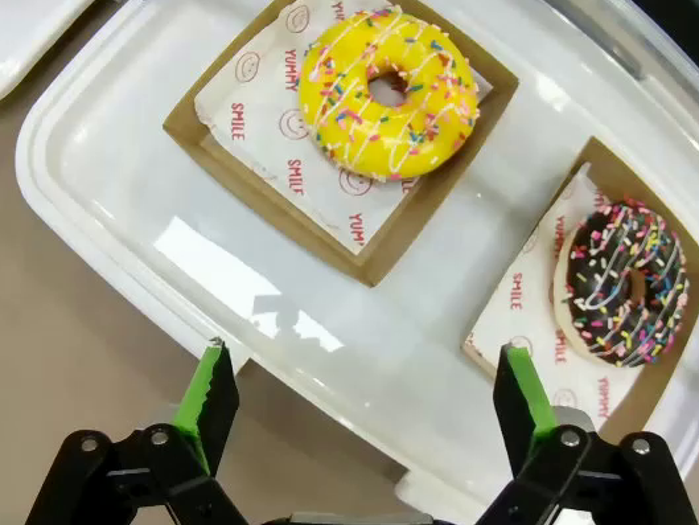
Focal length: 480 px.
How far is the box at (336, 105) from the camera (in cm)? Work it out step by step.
Real size ≈ 13.4 cm
Opposite edges: (240, 33), (448, 189)
Size in the image = √((448 − 240)² + (189 − 33)²) = 260 px
Distance from the camera = focal length × real size ÷ size in the image = 480 × 13.4 ÷ 260 = 24.7 cm
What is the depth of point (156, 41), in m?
0.251
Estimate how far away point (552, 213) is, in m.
0.245
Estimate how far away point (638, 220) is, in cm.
23.0
